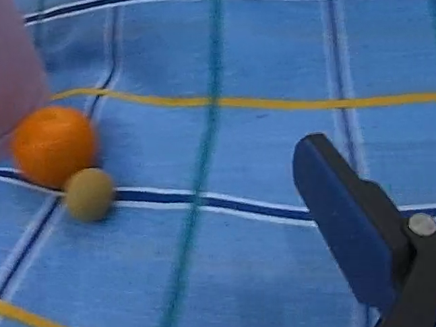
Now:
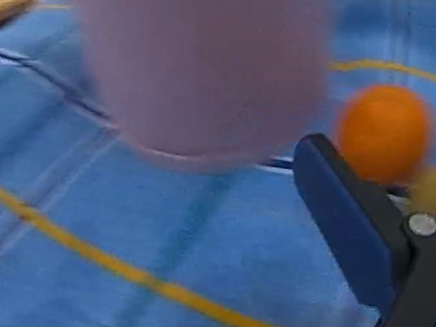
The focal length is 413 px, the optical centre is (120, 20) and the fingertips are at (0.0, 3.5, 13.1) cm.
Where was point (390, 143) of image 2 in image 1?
[47, 153]
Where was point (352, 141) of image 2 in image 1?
[18, 153]
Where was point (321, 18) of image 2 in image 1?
[26, 59]
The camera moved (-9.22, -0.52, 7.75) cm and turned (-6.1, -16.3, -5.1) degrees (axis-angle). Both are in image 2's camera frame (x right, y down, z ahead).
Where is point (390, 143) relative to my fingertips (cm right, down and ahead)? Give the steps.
Same point in image 1: (47, 153)
Lens distortion: too large to triangulate
Estimated depth ≈ 13.0 cm
Right of the camera ≈ 10.4 cm
Down from the camera ≈ 4.8 cm
From the fingertips = (right, down, depth) − fingertips = (10.4, 4.8, 13.0) − (0.0, 3.5, 13.1) = (10.4, 1.3, -0.1) cm
Is that point where the fingertips would close? no
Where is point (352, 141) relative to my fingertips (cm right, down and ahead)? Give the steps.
Same point in image 1: (18, 153)
Lens distortion: too large to triangulate
Estimated depth ≈ 14.0 cm
Right of the camera ≈ 9.2 cm
Down from the camera ≈ 4.8 cm
From the fingertips = (right, down, depth) − fingertips = (9.2, 4.8, 14.0) − (0.0, 3.5, 13.1) = (9.2, 1.3, 0.9) cm
Is that point where the fingertips would close? no
